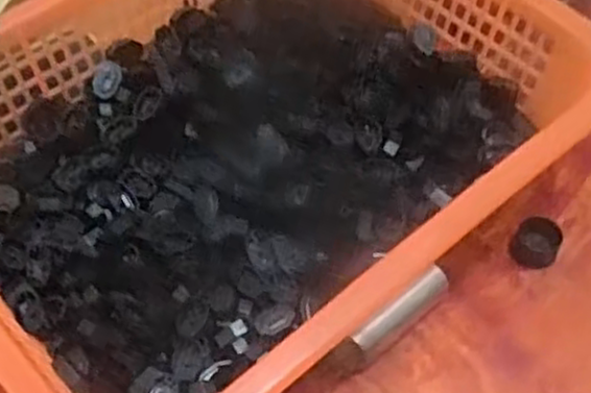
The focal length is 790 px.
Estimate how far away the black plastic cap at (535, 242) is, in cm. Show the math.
Edges: (508, 242), (563, 242)
True span ≈ 3.0 cm
Span in the image = 563 - 508 = 55 px
Depth = focal length × true span / span in the image = 790 × 3.0 / 55 = 43.1 cm
